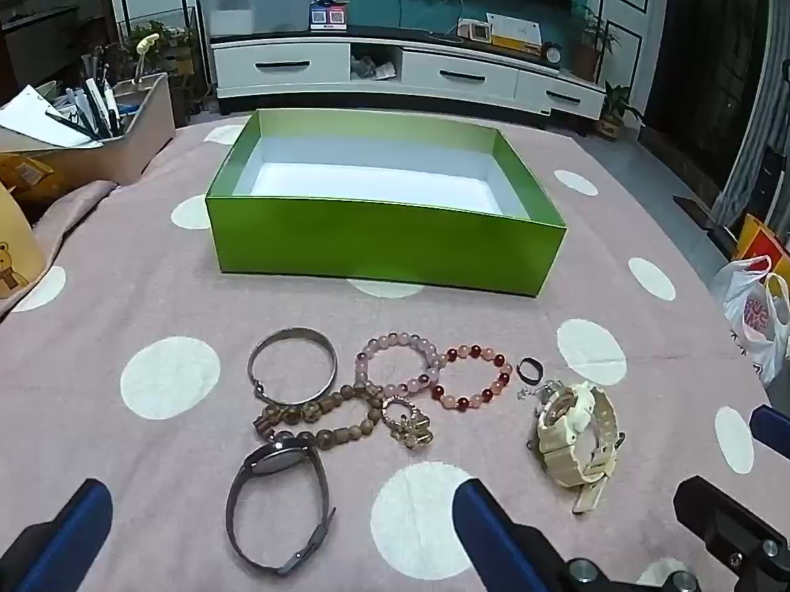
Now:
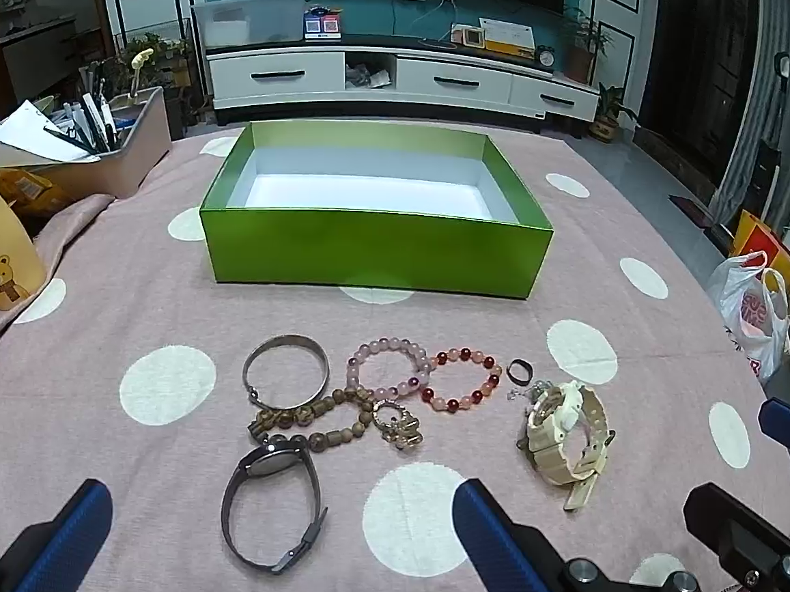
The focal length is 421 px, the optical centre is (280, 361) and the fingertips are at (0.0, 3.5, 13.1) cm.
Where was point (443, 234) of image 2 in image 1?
[454, 228]
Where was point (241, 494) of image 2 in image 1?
[245, 493]
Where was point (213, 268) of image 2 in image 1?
[218, 258]
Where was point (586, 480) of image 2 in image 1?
[595, 482]
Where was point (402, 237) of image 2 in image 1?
[412, 230]
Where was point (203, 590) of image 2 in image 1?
out of view
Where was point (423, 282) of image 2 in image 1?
[434, 276]
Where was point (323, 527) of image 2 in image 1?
[331, 528]
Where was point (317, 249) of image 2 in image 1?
[325, 241]
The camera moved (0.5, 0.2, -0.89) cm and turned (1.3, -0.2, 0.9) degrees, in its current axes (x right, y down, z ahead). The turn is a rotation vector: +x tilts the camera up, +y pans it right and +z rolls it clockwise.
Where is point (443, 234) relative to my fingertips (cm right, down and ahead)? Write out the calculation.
In image 1: (454, 228)
Lens distortion: too large to triangulate
Depth ≈ 28.2 cm
Right of the camera ≈ 11.9 cm
Down from the camera ≈ -9.3 cm
From the fingertips = (right, down, depth) - fingertips = (11.9, -9.3, 28.2) - (0.0, 3.5, 13.1) = (11.9, -12.8, 15.1) cm
Between the fingers? no
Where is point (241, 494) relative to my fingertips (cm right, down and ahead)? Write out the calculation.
In image 1: (245, 493)
Lens distortion: too large to triangulate
Depth ≈ 23.4 cm
Right of the camera ≈ -2.3 cm
Down from the camera ≈ 7.7 cm
From the fingertips = (right, down, depth) - fingertips = (-2.3, 7.7, 23.4) - (0.0, 3.5, 13.1) = (-2.3, 4.2, 10.3) cm
Between the fingers? no
